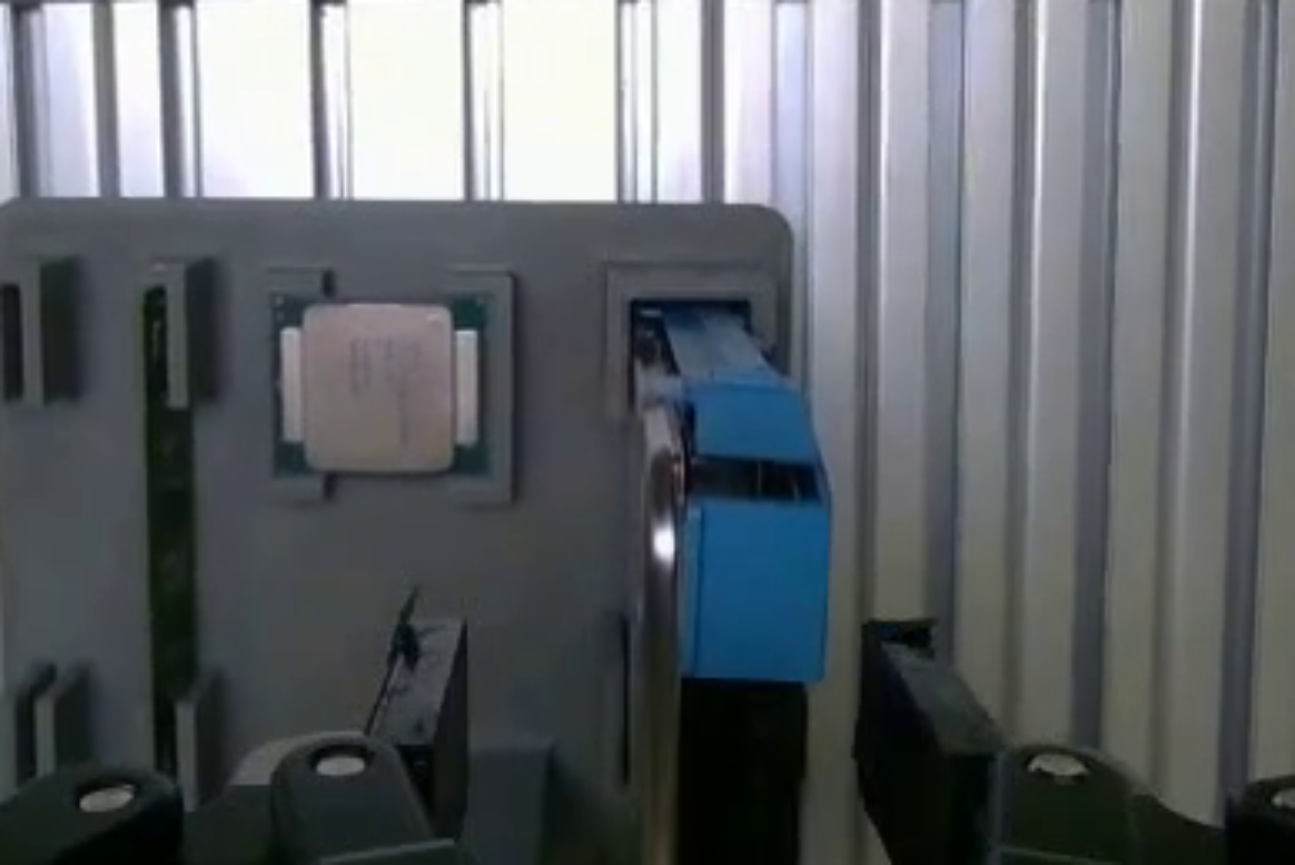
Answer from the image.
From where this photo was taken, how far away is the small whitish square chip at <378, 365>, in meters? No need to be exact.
Approx. 0.32 meters.

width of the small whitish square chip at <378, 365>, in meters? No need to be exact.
Approx. 0.04 meters.

